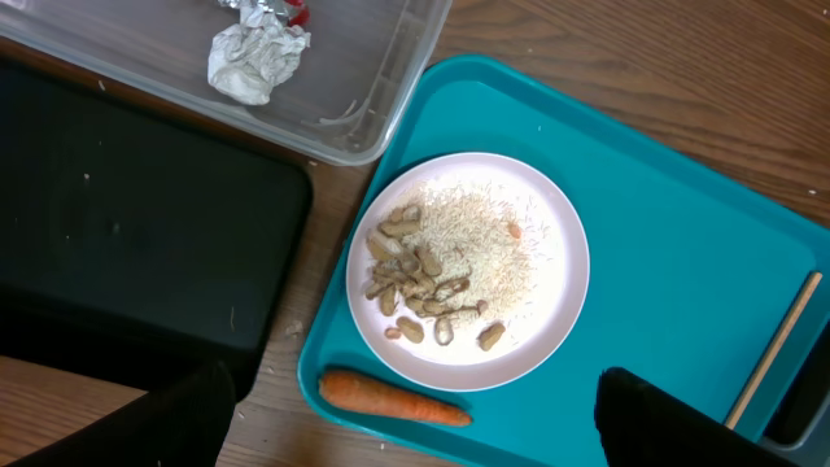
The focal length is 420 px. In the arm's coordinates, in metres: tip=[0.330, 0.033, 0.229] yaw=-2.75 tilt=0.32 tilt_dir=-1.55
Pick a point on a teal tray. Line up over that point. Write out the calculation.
Teal tray: pixel (707, 254)
Going straight down, the gripper lands at: (379, 232)
Error right in the picture ≈ 0.281 m
Error up in the picture ≈ -0.022 m
Picture right, in the arm's axes = (cos(yaw), sin(yaw)) = (cos(-2.75), sin(-2.75)) = (-0.924, -0.382)
Picture up, in the arm's axes = (-sin(yaw), cos(yaw)) = (0.382, -0.924)
Move = error right × picture right + error up × picture up = 0.281 × (-0.924, -0.382) + (-0.022) × (0.382, -0.924) = (-0.268, -0.087) m
Target = tip + move = (0.330, 0.033) + (-0.268, -0.087) = (0.062, -0.054) m
Length of the move = √((-0.268)² + (-0.087)²) = 0.282 m
Already lined up (within 0.02 m)? 0.282 ≥ 0.02, so no
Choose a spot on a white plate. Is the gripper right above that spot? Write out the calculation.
White plate: pixel (468, 370)
Going straight down, the gripper lands at: (379, 232)
Error right in the picture ≈ 0.073 m
Error up in the picture ≈ -0.114 m
Picture right, in the arm's axes = (cos(yaw), sin(yaw)) = (cos(-2.75), sin(-2.75)) = (-0.924, -0.382)
Picture up, in the arm's axes = (-sin(yaw), cos(yaw)) = (0.382, -0.924)
Move = error right × picture right + error up × picture up = 0.073 × (-0.924, -0.382) + (-0.114) × (0.382, -0.924) = (-0.111, 0.077) m
Target = tip + move = (0.330, 0.033) + (-0.111, 0.077) = (0.219, 0.110) m
Length of the move = √((-0.111)² + 0.077²) = 0.135 m
Lined up (within 0.02 m)? 0.135 ≥ 0.02, so no
